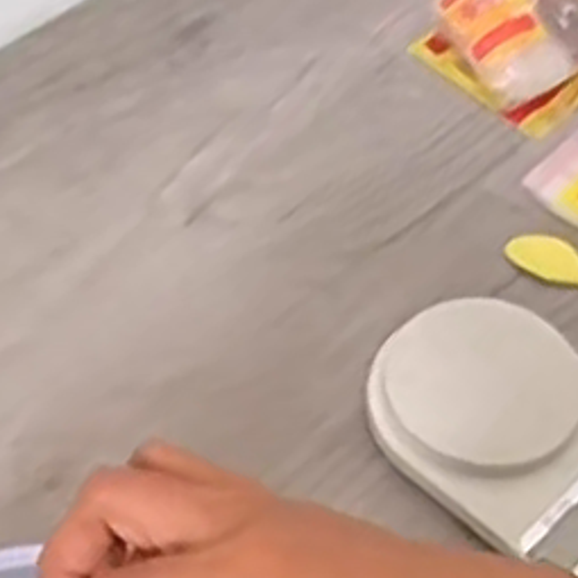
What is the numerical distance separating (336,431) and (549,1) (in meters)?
0.383

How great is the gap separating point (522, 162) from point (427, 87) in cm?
9.4

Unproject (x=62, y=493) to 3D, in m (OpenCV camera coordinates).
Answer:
(-0.128, 0.115, 0.800)

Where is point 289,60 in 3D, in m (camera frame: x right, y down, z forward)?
(0.000, -0.163, 1.009)

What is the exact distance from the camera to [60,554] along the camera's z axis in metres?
0.419

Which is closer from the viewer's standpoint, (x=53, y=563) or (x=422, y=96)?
(x=53, y=563)

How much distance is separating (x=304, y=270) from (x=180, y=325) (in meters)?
0.091

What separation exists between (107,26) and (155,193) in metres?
0.178

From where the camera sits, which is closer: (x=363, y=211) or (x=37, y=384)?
(x=37, y=384)

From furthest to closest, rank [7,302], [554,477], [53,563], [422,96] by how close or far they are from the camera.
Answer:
1. [422,96]
2. [7,302]
3. [554,477]
4. [53,563]

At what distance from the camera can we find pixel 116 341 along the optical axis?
0.863 meters

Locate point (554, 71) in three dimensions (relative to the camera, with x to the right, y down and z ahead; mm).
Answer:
(190, -156, 1006)

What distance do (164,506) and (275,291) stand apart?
48.6cm

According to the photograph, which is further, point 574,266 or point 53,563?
point 574,266

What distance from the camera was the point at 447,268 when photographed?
2.990ft

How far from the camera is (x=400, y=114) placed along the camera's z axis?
3.217 ft

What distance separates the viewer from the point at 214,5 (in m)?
1.050

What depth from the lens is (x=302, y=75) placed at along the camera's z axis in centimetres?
99.8

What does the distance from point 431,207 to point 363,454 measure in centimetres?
19.4

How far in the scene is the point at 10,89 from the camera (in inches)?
38.79

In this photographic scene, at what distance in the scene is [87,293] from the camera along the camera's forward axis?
0.880 meters

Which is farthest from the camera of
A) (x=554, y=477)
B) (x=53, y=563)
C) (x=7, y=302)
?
(x=7, y=302)

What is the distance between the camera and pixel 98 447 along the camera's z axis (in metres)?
0.814
